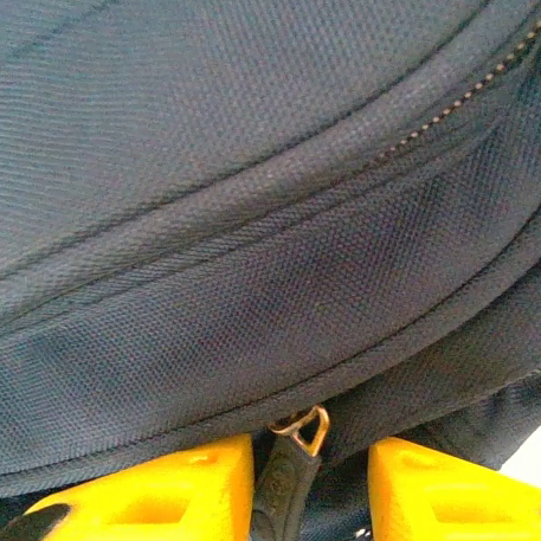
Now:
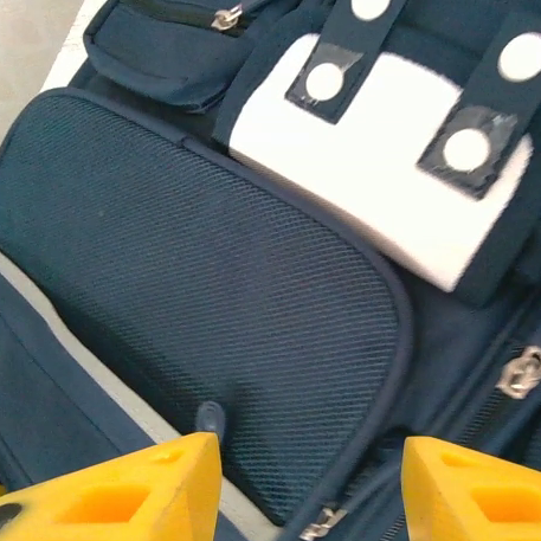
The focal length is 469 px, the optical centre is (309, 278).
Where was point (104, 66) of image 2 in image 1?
out of view
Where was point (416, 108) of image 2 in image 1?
out of view
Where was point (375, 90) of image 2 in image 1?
out of view
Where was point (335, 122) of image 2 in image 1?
out of view
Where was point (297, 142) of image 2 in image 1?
out of view
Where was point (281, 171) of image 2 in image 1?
out of view
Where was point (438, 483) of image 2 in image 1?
on the gripper
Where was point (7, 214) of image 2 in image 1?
out of view
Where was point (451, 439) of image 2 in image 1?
on the gripper
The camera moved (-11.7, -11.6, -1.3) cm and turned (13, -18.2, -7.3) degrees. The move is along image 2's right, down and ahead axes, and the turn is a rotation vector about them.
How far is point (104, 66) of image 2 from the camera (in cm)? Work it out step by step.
Match in image 1: out of view, so can't triangulate
Depth by eye ≈ 23.8 cm
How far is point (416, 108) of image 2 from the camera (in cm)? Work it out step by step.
Match in image 1: out of view, so can't triangulate
Depth by eye ≈ 16.7 cm
